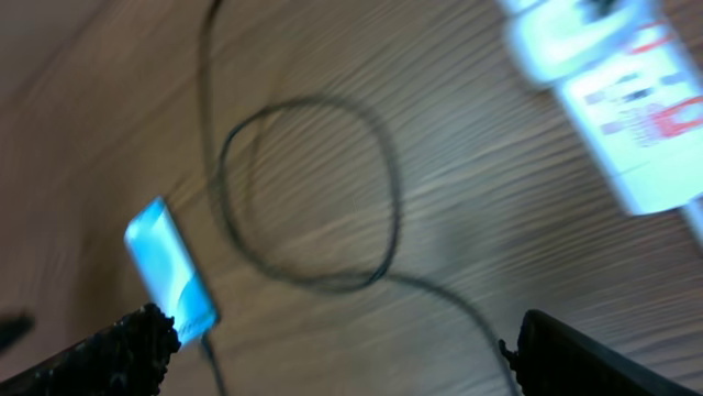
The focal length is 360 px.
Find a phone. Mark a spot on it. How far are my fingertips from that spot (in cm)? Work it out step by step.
Where the fingertips would meet: at (347, 327), depth ≈ 9.5 cm
Phone: at (152, 237), depth ≈ 41.2 cm
Ahead = object depth − fingertip depth = 41.2 − 9.5 = 31.7 cm
Right of the fingertips ≈ -22.8 cm
Down from the fingertips ≈ 1.2 cm
Total distance = √(ahead² + right² + down²) = √(31.7² + (-22.8)² + 1.2²) = 39.1 cm
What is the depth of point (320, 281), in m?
0.341
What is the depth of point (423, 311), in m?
0.304
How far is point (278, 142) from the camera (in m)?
0.353
